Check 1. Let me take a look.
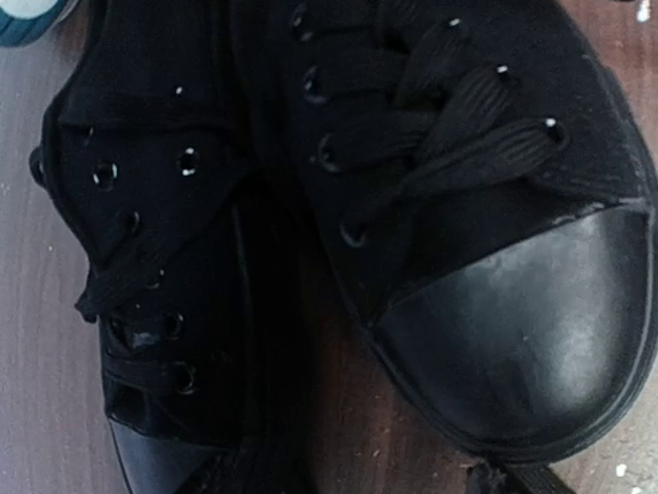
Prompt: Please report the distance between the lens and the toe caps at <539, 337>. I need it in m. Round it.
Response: 0.08 m

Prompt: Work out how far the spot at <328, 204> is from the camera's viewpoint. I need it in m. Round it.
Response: 0.10 m

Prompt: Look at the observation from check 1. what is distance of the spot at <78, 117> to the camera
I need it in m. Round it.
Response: 0.12 m

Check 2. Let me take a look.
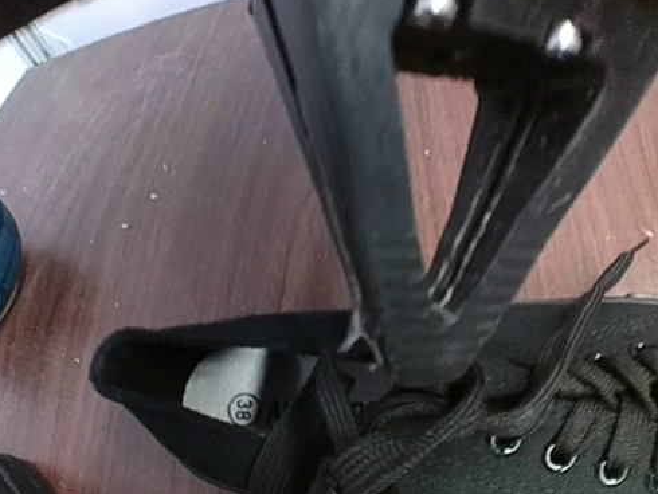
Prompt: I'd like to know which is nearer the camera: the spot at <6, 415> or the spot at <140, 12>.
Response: the spot at <6, 415>

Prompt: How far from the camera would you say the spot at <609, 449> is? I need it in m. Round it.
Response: 0.09 m

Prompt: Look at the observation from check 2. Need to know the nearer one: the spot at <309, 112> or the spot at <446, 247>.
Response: the spot at <309, 112>

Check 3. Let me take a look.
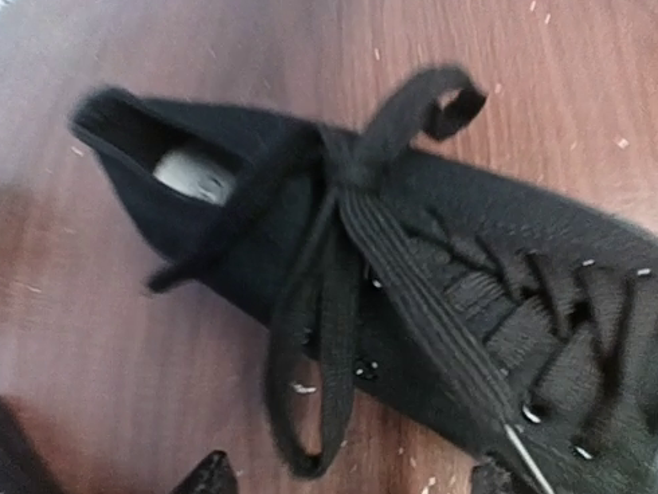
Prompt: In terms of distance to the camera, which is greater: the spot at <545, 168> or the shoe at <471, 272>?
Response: the spot at <545, 168>

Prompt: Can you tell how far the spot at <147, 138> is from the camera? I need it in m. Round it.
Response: 0.14 m

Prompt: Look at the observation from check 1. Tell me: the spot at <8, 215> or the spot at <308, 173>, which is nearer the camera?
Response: the spot at <308, 173>

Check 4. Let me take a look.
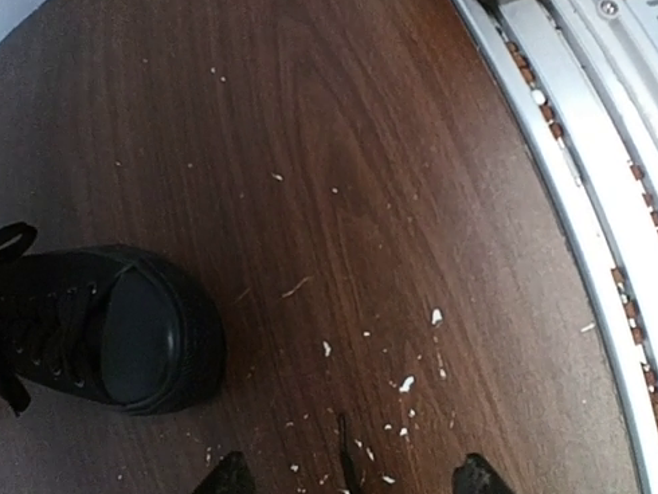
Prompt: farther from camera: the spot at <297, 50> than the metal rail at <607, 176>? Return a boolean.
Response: true

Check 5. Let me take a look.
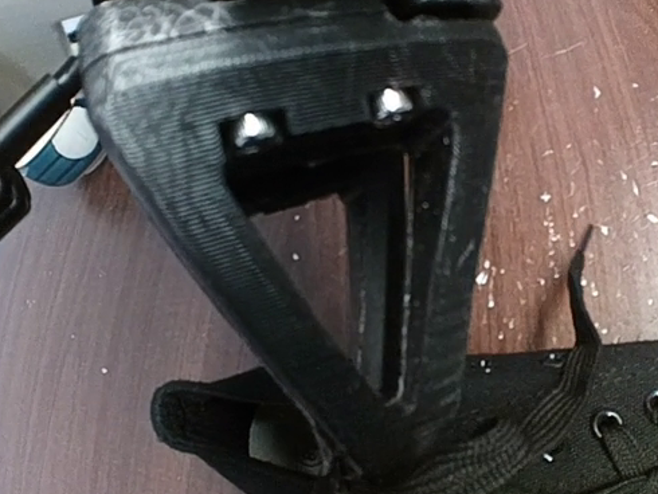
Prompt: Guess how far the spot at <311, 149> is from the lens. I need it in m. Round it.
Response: 0.06 m

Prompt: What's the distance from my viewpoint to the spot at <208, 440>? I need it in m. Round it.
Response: 0.14 m

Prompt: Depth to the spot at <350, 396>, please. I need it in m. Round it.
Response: 0.07 m

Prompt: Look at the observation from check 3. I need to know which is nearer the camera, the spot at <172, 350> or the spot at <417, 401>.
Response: the spot at <417, 401>

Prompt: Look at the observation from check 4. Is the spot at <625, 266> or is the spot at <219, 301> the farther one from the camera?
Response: the spot at <219, 301>

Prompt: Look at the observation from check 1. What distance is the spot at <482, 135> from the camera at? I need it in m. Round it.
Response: 0.09 m

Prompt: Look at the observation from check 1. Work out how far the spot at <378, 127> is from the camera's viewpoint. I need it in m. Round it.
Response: 0.10 m

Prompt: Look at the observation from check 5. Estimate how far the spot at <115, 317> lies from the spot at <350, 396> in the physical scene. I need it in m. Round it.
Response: 0.25 m

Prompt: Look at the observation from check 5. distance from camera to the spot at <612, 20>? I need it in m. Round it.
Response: 0.19 m

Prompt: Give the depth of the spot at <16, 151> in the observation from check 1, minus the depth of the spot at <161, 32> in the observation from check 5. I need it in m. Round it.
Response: 0.22 m

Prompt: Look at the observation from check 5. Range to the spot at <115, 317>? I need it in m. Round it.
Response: 0.27 m

